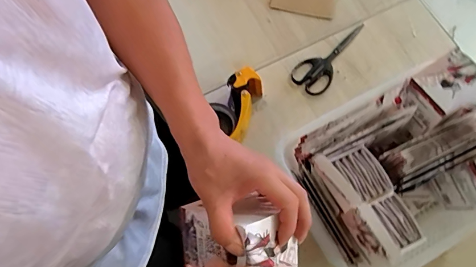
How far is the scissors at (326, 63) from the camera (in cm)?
72.8
